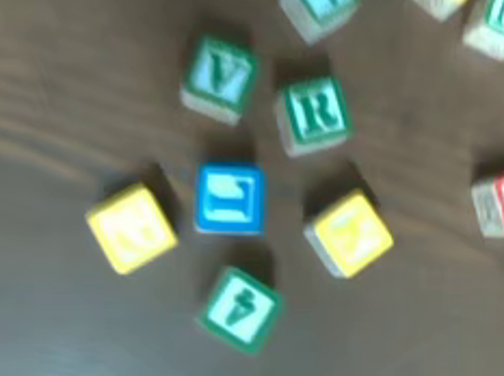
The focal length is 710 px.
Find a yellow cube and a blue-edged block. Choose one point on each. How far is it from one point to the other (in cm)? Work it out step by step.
Yellow cube: pixel (347, 232), depth ≈ 34.3 cm
Blue-edged block: pixel (228, 180), depth ≈ 33.6 cm
Difference across the image ≈ 6.3 cm
Depth difference = 34.3 - 33.6 = 0.7 cm
Total distance = √(difference across the image² + depth difference²) = √(6.3² + 0.7²) = 6.3 cm
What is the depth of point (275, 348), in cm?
35.3
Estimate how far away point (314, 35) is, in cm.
38.3
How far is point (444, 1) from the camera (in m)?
0.393
